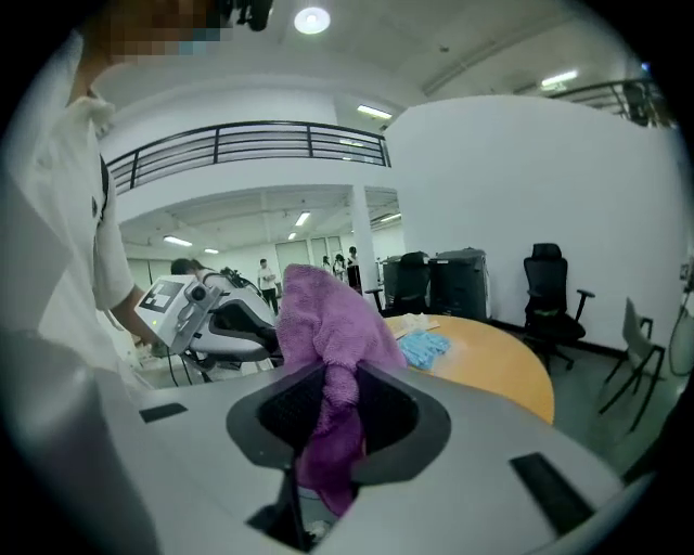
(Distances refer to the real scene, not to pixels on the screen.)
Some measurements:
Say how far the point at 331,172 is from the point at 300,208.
Approx. 1.54 m

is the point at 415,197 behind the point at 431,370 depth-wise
Yes

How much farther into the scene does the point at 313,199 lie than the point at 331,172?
Approx. 1.08 m

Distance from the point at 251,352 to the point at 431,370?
Approx. 0.62 m

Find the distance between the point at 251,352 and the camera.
Approx. 0.14 m

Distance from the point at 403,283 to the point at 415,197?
Approx. 1.58 m

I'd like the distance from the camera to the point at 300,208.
Approx. 3.62 m

